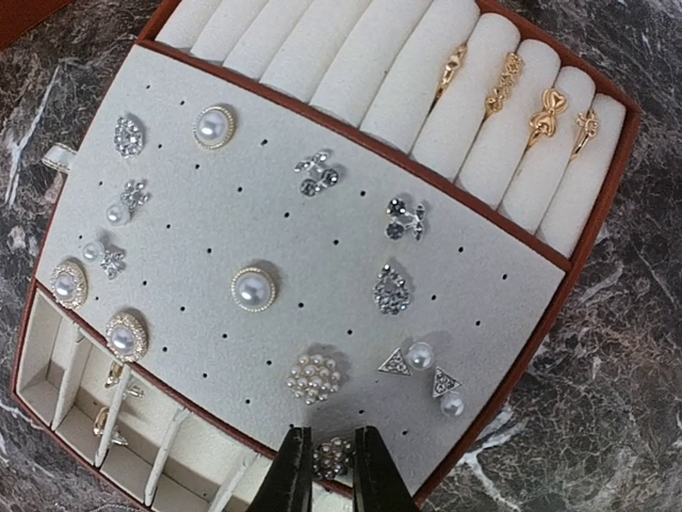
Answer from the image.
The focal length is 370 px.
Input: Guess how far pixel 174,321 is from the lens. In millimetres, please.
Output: 97
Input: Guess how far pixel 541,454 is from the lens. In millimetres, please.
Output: 113
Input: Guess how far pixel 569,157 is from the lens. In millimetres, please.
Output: 86
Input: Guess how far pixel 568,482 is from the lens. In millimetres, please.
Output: 112
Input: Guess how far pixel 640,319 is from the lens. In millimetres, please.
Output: 107
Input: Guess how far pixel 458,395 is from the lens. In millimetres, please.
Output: 90
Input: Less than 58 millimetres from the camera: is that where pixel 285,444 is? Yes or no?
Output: No
